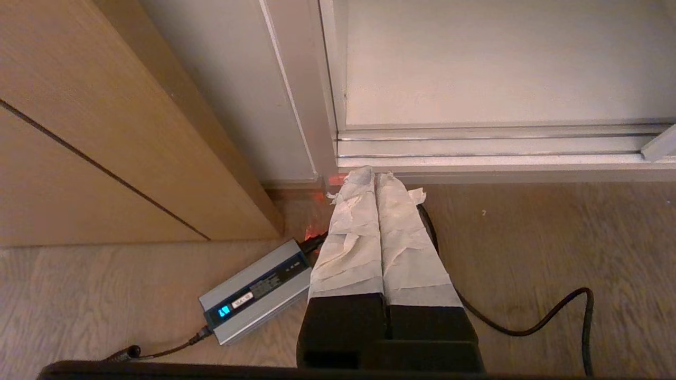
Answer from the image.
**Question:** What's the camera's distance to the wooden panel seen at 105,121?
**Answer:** 361 millimetres from the camera.

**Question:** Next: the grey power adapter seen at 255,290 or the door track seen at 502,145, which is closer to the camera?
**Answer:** The nearer one is the grey power adapter.

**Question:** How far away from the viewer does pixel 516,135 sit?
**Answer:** It's about 739 millimetres away.

